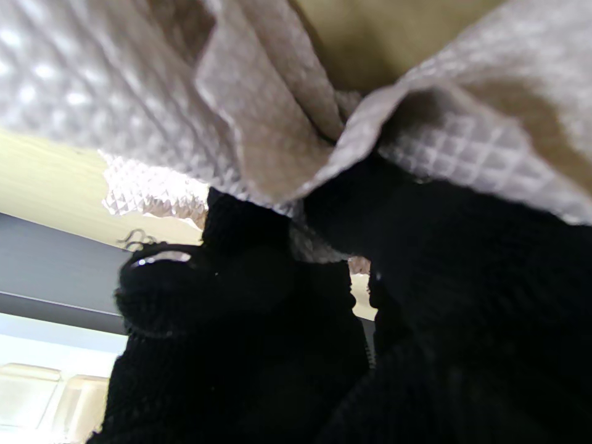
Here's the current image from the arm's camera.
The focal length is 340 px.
Give the depth of pixel x=454, y=300 relative to the camera.
A. 3.7 cm
B. 2.6 cm
C. 7.7 cm
D. 5.4 cm
Answer:
D
How far into the scene is pixel x=247, y=168, counting from the camera?
A. 15.6 cm
B. 1.7 cm
C. 3.6 cm
D. 7.5 cm
Answer:
D
Estimate the distance between the camera and pixel x=232, y=103.
A. 12.5 cm
B. 7.0 cm
Answer:
B
Please tell me the depth of pixel x=278, y=155 as seen from the camera.
A. 2.4 cm
B. 1.4 cm
C. 4.4 cm
D. 7.9 cm
Answer:
D
Who's closer to the camera, pixel x=215, y=143 or pixel x=28, y=250?
A. pixel x=215, y=143
B. pixel x=28, y=250
Answer:
A
Estimate the true distance between pixel x=454, y=300 and pixel x=232, y=103.
A. 5.6 cm
B. 2.8 cm
Answer:
A
Estimate depth: pixel x=72, y=413.
A. 24.3 cm
B. 77.2 cm
C. 13.6 cm
D. 43.3 cm
Answer:
D
